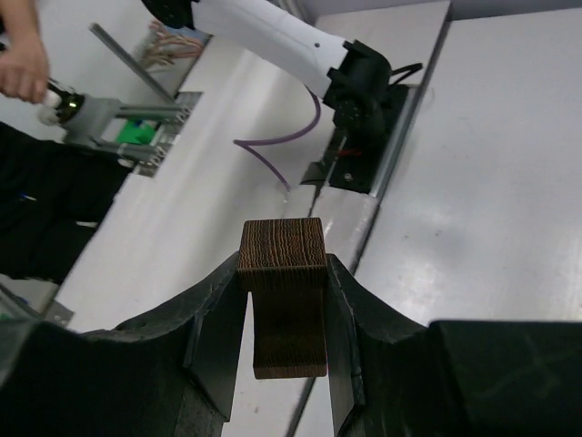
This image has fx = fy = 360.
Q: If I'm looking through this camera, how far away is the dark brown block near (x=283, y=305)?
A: 5 inches
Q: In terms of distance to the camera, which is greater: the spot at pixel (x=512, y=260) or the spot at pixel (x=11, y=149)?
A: The spot at pixel (x=11, y=149)
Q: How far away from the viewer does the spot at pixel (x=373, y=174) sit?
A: 20 inches
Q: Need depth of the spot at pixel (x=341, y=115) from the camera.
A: 19 inches
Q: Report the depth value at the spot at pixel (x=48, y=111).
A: 33 inches
